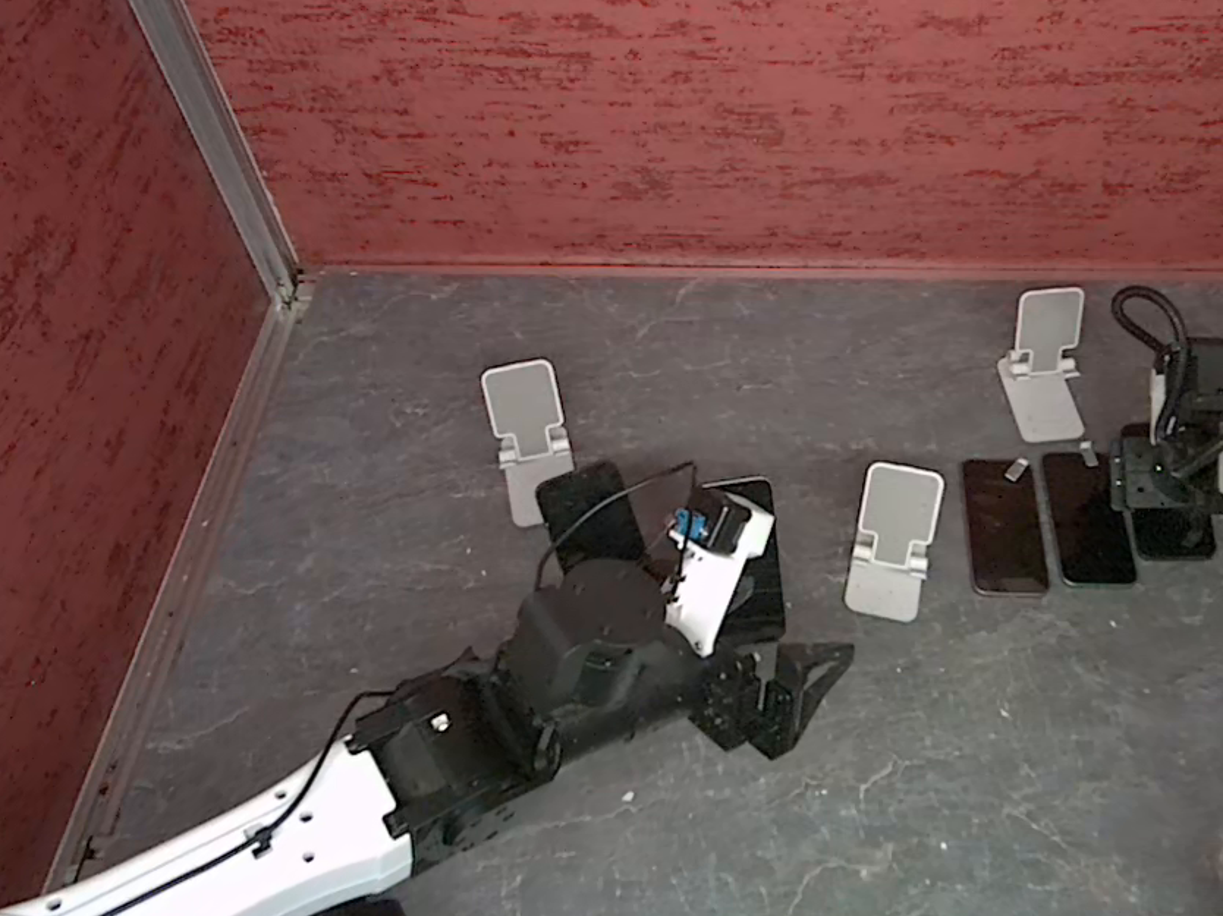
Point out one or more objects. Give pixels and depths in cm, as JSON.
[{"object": "purple edged dark phone", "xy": [1005, 540], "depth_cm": 100.8}]
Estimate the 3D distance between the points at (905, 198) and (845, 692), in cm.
54.5
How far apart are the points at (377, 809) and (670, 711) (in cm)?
17.3
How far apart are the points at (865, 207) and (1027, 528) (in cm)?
40.0
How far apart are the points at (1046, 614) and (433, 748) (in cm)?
61.6
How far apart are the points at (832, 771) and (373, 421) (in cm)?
58.3
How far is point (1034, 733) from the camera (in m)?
0.903
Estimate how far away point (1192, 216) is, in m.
1.203
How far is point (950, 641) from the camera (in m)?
0.951
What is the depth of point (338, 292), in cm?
122.1
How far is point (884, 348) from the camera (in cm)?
116.7
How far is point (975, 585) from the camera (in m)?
0.980
